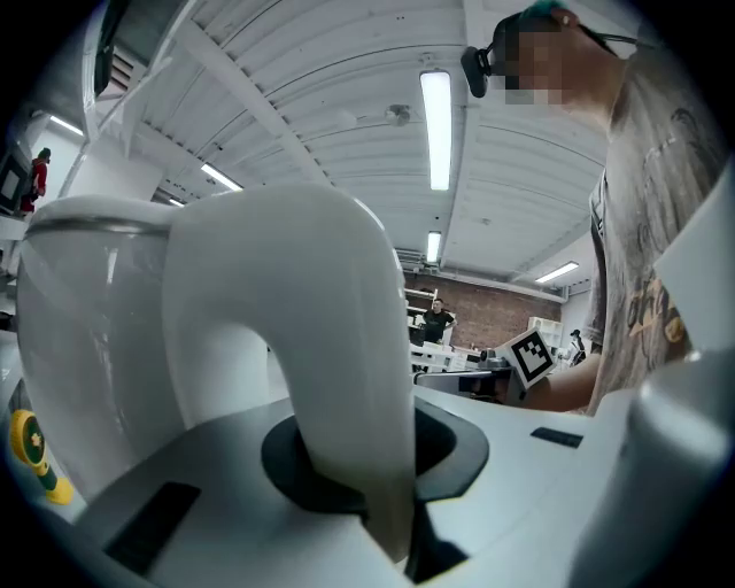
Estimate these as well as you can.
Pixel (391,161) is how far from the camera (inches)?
About 71.4 inches.
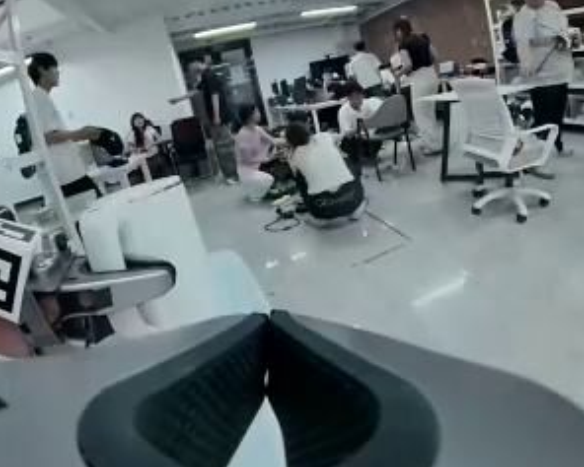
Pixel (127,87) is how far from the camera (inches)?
About 147.5 inches.
